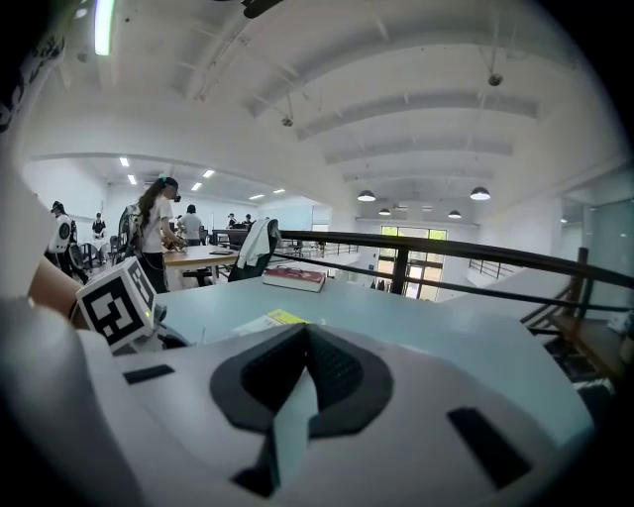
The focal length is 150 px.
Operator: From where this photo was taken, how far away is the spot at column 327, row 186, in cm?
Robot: 518.1 cm
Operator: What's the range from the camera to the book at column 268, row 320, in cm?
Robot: 37.3 cm
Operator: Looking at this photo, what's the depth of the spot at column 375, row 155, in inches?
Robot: 152.4 in
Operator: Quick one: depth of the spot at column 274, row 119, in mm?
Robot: 2676 mm
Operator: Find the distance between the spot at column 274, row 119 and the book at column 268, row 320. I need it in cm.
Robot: 402.0 cm
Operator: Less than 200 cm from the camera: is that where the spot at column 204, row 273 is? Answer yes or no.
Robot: yes
